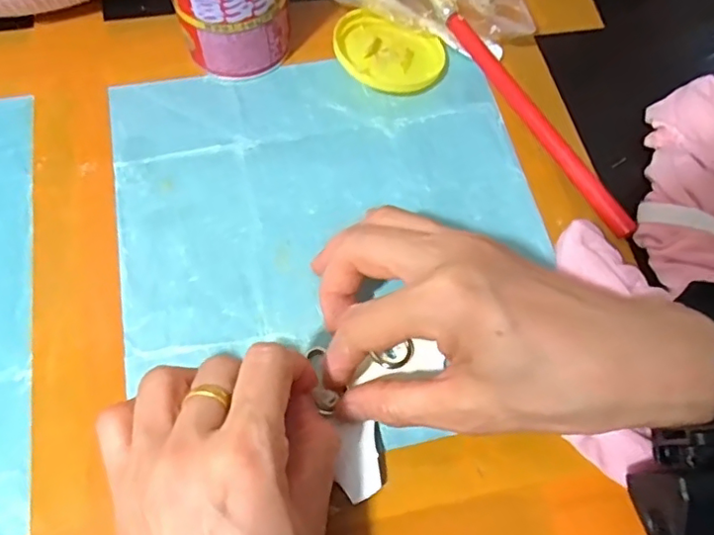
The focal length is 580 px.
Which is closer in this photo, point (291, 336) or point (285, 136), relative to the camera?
point (291, 336)

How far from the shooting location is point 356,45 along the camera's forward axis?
351 millimetres

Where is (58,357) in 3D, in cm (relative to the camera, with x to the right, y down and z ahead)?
(-14.0, 4.2, 27.0)

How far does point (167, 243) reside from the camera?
0.993ft

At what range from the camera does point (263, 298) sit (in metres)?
0.292

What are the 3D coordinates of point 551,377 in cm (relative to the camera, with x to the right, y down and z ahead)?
(6.8, 3.8, 20.4)

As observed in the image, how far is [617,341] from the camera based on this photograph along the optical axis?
209 millimetres

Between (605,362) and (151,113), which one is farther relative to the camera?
(151,113)

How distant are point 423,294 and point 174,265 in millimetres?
146

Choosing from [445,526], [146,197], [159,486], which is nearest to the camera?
[159,486]

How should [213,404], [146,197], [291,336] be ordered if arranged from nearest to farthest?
[213,404]
[291,336]
[146,197]

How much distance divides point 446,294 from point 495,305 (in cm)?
1.8

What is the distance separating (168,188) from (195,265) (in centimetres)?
5.0

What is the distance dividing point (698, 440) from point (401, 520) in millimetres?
123

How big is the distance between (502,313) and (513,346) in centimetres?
1.2

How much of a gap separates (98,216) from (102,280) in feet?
0.127

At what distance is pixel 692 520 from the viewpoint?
0.218m

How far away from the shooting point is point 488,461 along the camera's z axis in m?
0.258

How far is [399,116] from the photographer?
0.341 metres

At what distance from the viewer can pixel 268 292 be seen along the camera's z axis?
0.962 ft

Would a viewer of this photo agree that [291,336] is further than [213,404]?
Yes

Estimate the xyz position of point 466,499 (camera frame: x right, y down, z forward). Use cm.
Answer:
(4.7, 10.0, 25.2)

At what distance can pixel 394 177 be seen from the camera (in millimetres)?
325
